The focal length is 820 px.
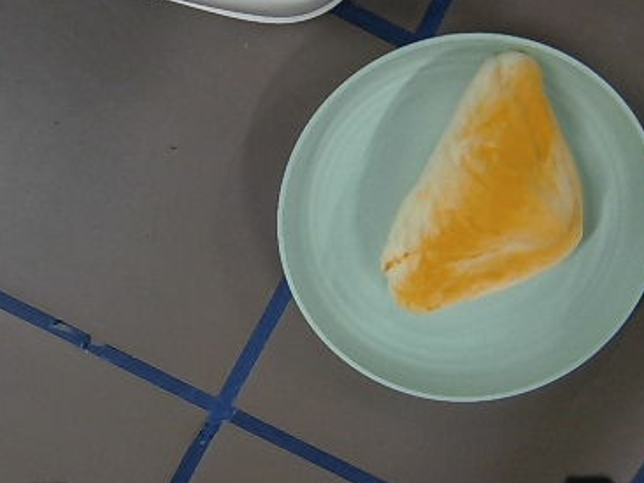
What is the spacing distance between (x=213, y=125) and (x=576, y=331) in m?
0.23

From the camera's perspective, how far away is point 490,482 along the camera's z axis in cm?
50.1

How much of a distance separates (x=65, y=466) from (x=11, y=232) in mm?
149

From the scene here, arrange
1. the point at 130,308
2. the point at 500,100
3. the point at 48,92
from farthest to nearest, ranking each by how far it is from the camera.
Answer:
the point at 130,308 → the point at 48,92 → the point at 500,100

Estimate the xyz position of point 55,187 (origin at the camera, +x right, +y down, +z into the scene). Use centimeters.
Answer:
(-15.2, -3.1, 45.6)

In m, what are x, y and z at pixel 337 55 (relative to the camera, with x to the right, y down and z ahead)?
(0.009, -0.101, 0.440)

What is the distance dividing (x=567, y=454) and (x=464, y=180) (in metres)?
0.19

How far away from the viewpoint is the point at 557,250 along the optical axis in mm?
431

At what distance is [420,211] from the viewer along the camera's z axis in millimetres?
423

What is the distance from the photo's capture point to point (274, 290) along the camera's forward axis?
47.2 cm

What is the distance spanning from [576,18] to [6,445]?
1.351 feet

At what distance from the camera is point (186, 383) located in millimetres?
485

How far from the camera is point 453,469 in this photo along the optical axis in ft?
1.64

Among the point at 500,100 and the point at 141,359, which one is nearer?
the point at 500,100

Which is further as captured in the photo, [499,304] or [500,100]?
[499,304]

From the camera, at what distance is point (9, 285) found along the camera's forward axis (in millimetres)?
470

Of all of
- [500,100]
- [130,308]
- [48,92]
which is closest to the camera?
[500,100]

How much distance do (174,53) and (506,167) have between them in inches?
7.30

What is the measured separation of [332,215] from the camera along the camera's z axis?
45.7 centimetres

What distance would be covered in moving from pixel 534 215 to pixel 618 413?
15.0 cm

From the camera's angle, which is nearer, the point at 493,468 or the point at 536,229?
the point at 536,229

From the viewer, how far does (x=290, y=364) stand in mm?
483

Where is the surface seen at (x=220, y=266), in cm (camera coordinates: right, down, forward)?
(-5.9, 1.4, 46.8)
